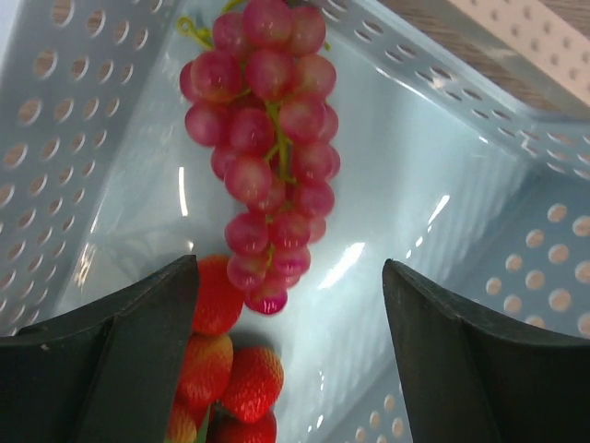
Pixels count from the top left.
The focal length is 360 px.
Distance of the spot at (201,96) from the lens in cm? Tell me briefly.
Somewhere near 14.0 centimetres.
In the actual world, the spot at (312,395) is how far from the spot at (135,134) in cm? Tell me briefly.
approx 18.5 centimetres
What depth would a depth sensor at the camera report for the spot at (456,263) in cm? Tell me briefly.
Roughly 19.7 centimetres from the viewpoint.
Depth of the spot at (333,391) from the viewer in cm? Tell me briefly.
About 22.9 centimetres.
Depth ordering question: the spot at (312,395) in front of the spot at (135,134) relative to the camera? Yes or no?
no
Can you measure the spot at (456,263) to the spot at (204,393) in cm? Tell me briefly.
Approximately 14.6 centimetres.
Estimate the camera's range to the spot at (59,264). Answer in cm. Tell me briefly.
18.0 centimetres from the camera.
